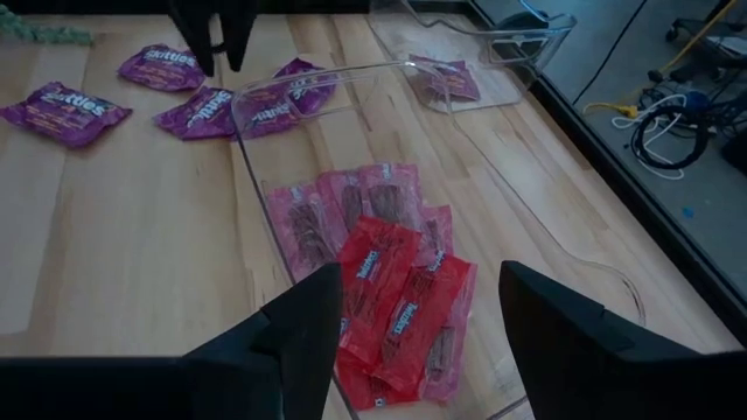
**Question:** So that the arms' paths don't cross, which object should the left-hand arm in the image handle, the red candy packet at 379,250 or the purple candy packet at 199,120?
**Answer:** the purple candy packet

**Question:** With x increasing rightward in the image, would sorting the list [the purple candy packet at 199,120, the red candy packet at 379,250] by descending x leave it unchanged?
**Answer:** no

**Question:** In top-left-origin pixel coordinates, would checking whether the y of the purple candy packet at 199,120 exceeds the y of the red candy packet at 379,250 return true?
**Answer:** no

